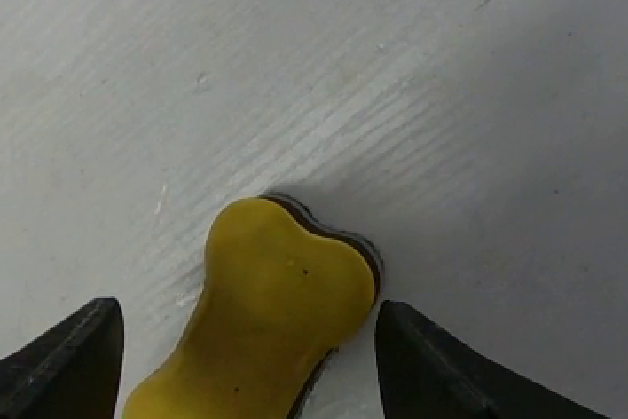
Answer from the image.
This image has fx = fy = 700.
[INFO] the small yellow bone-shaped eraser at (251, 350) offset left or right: 0.3 cm right.
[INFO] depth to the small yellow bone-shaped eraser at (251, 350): 15.4 cm.
